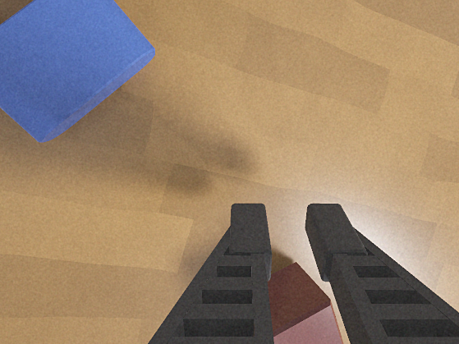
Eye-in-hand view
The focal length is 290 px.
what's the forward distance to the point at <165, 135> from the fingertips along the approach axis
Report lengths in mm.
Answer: 15mm
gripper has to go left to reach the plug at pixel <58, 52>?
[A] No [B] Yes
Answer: B
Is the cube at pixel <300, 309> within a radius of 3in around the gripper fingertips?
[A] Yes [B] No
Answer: A
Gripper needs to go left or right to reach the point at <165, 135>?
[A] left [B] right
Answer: A
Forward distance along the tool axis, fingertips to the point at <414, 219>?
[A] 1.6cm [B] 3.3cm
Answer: B
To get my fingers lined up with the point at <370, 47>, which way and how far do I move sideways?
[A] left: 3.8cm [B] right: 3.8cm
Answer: B
